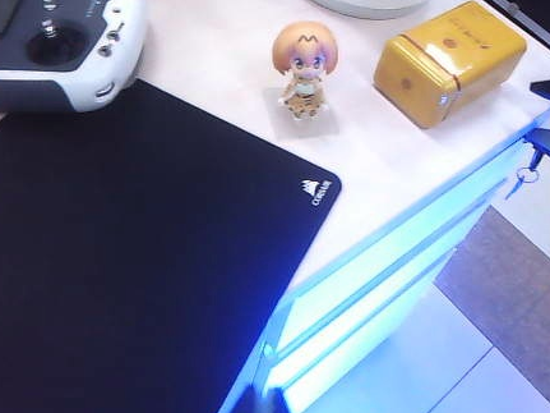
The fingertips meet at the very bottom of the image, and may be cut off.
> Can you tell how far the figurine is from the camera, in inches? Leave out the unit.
18.6
